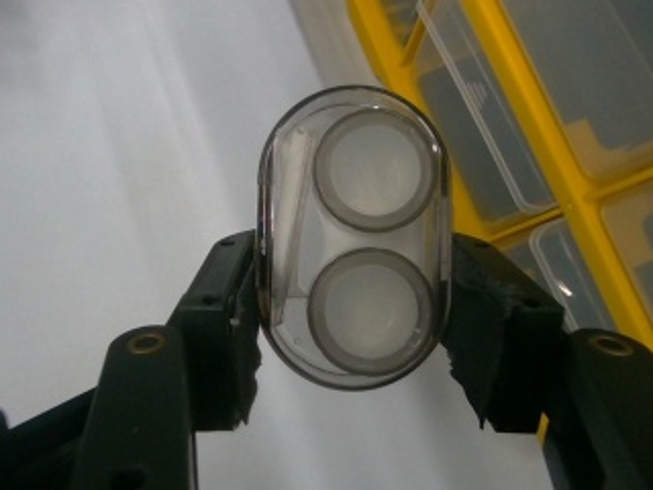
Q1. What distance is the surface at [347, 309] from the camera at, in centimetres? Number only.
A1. 8

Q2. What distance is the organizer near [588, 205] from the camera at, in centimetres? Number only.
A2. 17

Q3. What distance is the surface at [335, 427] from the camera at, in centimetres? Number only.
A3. 27

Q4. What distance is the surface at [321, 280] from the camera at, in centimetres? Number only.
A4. 8

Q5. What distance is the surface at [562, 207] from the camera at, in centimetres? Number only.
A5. 18

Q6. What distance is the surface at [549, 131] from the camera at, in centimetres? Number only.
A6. 18

